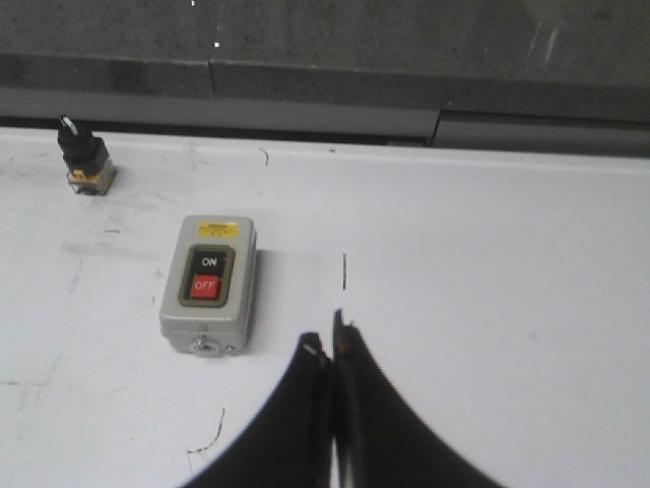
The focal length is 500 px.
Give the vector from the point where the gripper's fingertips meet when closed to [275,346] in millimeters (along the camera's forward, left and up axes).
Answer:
(263, 38, -55)

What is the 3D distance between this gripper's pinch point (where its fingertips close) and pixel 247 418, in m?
0.254

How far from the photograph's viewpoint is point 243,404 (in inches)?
13.84

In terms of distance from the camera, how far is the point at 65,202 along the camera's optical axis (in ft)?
1.512

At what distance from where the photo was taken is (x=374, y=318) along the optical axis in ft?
1.312

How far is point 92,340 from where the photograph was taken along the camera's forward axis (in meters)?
0.377

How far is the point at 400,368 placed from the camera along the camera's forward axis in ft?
1.228

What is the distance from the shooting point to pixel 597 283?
43.1 centimetres

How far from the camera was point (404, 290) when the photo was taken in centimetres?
41.8

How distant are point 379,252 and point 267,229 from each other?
0.103m

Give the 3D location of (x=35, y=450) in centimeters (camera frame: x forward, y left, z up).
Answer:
(32.7, 18.6, -14.2)

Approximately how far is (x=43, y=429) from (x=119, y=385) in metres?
0.052

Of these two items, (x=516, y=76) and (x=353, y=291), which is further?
(x=516, y=76)

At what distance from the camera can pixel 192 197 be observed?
472 mm

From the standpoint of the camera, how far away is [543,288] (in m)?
0.426

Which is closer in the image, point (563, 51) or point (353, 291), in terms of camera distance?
point (353, 291)

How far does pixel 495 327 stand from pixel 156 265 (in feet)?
0.923

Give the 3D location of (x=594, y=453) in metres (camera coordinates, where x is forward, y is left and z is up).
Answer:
(0.342, -0.185, -0.150)

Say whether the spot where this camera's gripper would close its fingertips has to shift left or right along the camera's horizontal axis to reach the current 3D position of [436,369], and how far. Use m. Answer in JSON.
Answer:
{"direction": "right", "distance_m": 0.082}

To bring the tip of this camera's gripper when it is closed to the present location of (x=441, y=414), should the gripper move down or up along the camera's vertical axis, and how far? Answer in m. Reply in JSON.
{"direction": "down", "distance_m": 0.096}

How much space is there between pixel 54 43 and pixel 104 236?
184 millimetres

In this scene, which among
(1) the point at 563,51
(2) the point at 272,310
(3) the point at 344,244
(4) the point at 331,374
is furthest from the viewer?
(1) the point at 563,51

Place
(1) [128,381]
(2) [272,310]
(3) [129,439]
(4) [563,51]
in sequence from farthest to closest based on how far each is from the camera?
(4) [563,51] → (2) [272,310] → (1) [128,381] → (3) [129,439]

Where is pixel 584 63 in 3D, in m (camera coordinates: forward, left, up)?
(0.477, -0.248, 0.159)

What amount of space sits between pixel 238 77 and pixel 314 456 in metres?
0.436

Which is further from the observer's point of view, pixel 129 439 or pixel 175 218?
pixel 175 218

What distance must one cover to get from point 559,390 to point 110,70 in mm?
458
